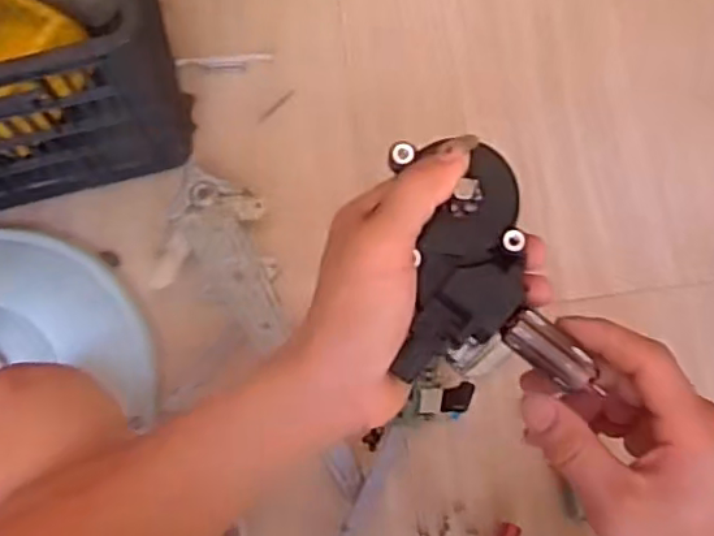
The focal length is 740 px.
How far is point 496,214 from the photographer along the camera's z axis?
347 millimetres

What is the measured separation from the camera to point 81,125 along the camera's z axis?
82.6 centimetres

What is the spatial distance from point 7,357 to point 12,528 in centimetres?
55.3

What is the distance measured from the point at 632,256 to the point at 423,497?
385 millimetres

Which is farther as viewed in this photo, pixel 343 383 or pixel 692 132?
pixel 692 132

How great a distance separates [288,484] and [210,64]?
0.533 metres

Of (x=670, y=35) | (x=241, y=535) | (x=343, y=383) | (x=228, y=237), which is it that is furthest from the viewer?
(x=670, y=35)

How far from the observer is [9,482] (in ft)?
1.254

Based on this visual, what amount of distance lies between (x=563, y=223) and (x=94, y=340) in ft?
1.890

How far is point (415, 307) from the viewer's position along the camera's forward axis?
33.8cm

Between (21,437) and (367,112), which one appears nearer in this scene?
(21,437)

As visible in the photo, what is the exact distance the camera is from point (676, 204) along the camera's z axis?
92.4 centimetres

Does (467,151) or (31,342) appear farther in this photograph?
(31,342)

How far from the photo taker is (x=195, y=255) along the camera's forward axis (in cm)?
88.4

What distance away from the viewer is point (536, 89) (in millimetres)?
944

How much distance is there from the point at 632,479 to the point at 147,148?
2.334 feet

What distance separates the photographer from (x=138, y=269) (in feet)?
2.943

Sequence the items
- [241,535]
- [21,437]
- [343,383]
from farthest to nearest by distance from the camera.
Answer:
[241,535]
[21,437]
[343,383]

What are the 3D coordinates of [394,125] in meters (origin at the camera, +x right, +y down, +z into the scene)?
(0.048, -0.177, 0.950)

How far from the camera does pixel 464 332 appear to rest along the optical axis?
336 millimetres

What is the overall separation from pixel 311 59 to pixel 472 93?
0.208m

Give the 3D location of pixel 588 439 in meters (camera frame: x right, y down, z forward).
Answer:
(0.104, 0.077, 0.328)

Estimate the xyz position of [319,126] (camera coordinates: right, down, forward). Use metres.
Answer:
(-0.047, -0.175, 0.950)
